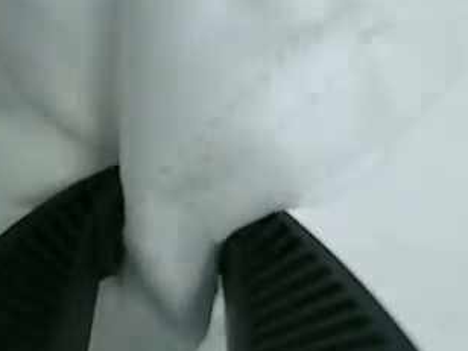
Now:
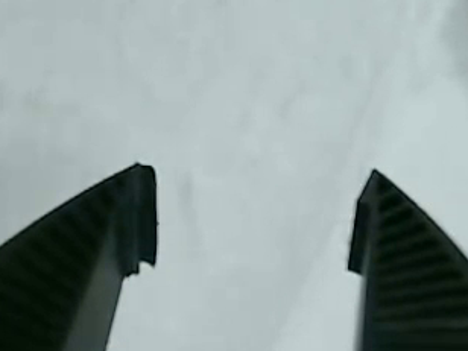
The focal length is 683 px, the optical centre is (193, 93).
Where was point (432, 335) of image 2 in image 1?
on the gripper
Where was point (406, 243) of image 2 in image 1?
on the gripper
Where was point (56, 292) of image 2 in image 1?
on the gripper
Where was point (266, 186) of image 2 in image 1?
out of view
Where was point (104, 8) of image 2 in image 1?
out of view
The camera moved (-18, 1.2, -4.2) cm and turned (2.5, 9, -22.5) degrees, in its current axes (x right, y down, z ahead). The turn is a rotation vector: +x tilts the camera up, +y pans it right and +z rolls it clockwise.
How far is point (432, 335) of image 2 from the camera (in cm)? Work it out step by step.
Match in image 1: it moves with the camera, so can't triangulate
Depth ≈ 8.7 cm
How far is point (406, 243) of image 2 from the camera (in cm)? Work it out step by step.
Match in image 1: it moves with the camera, so can't triangulate
Depth ≈ 10.8 cm
